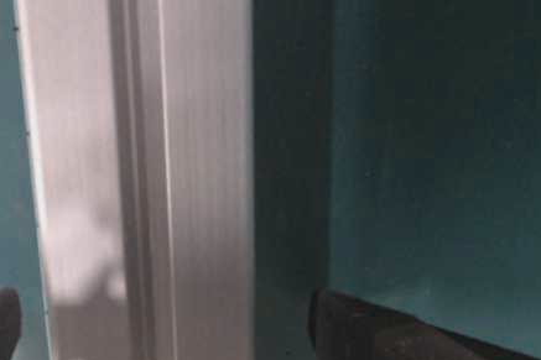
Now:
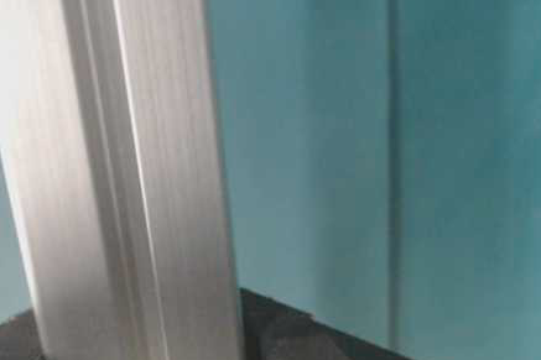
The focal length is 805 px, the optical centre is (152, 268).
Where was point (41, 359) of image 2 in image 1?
on the gripper
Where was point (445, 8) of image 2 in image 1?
out of view
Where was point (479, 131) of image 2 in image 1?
out of view
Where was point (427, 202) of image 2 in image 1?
out of view
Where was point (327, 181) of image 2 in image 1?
out of view
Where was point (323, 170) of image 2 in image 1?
out of view
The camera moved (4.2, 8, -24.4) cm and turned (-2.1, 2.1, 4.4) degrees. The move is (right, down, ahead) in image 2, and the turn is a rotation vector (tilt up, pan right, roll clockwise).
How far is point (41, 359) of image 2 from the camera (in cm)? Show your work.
In image 1: it moves with the camera, so can't triangulate
Estimated depth ≈ 11.3 cm
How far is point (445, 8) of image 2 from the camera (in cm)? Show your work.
In image 1: out of view, so can't triangulate
Estimated depth ≈ 36.3 cm
